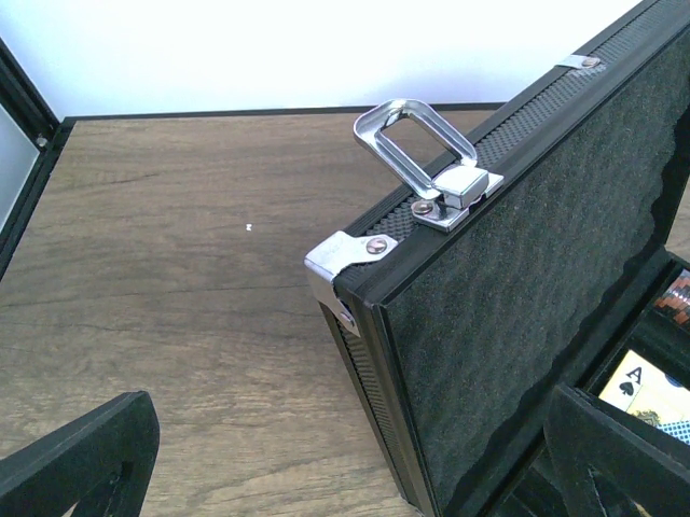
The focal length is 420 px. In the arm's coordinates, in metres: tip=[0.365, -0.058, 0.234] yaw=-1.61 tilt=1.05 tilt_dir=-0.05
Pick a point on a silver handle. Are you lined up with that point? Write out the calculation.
Silver handle: at (370, 126)
Spot straight below the gripper: (350, 506)
Offset right in the picture ~ 0.006 m
Offset up in the picture ~ 0.077 m
Picture right, in the arm's axes = (cos(yaw), sin(yaw)) = (cos(-1.61), sin(-1.61)) = (-0.039, -0.999)
Picture up, in the arm's axes = (-sin(yaw), cos(yaw)) = (0.999, -0.039)
Move = offset right * picture right + offset up * picture up = 0.006 * (-0.039, -0.999) + 0.077 * (0.999, -0.039) = (0.077, -0.009) m
Goal = tip + move = (0.365, -0.058) + (0.077, -0.009) = (0.442, -0.067) m
Length of the move = sqrt(0.077**2 + (-0.009)**2) = 0.078 m
Lined up (within 0.02 m)? 0.078 >= 0.02, so no
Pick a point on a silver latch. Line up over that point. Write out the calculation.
Silver latch: at (446, 194)
Spot straight below the gripper: (350, 506)
Offset right in the picture ~ 0.026 m
Offset up in the picture ~ 0.054 m
Picture right, in the arm's axes = (cos(yaw), sin(yaw)) = (cos(-1.61), sin(-1.61)) = (-0.039, -0.999)
Picture up, in the arm's axes = (-sin(yaw), cos(yaw)) = (0.999, -0.039)
Move = offset right * picture right + offset up * picture up = 0.026 * (-0.039, -0.999) + 0.054 * (0.999, -0.039) = (0.053, -0.028) m
Goal = tip + move = (0.365, -0.058) + (0.053, -0.028) = (0.418, -0.086) m
Length of the move = sqrt(0.053**2 + (-0.028)**2) = 0.060 m
Already lined up (within 0.02 m)? 0.060 >= 0.02, so no
